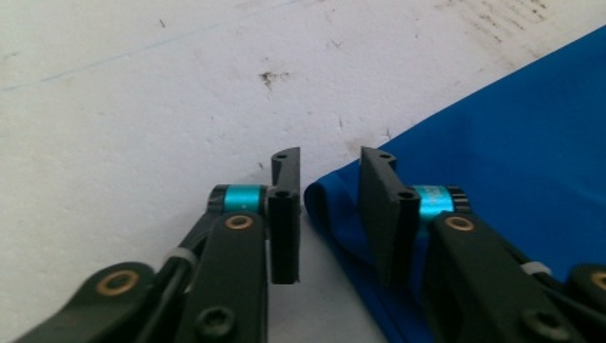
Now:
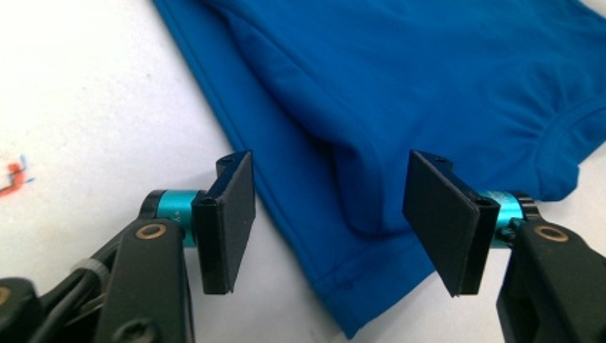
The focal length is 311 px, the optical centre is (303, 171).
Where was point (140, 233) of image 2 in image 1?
on the gripper
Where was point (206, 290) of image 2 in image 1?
on the gripper
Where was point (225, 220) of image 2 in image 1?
on the gripper
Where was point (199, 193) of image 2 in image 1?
on the gripper
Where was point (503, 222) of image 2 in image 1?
on the gripper
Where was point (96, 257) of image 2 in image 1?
on the gripper
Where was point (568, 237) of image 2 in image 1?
on the gripper
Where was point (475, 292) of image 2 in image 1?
on the gripper
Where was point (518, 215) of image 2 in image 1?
on the gripper
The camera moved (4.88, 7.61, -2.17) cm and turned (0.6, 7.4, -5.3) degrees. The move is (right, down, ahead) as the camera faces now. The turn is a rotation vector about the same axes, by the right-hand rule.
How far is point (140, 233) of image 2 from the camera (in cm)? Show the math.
Same point in image 1: it moves with the camera, so can't triangulate
Depth ≈ 6.3 cm
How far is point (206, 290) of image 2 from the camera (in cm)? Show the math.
Same point in image 1: it moves with the camera, so can't triangulate
Depth ≈ 7.4 cm
